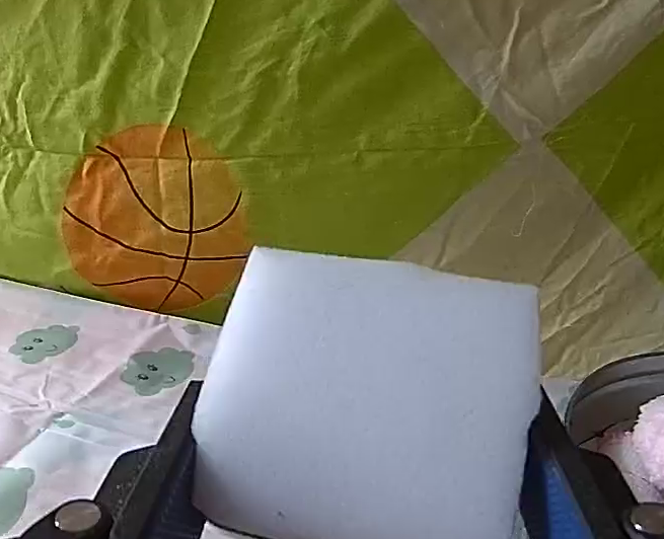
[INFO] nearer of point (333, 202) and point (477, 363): Point (477, 363).
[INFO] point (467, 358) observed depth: 4.1 in.
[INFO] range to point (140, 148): 16.2 in.
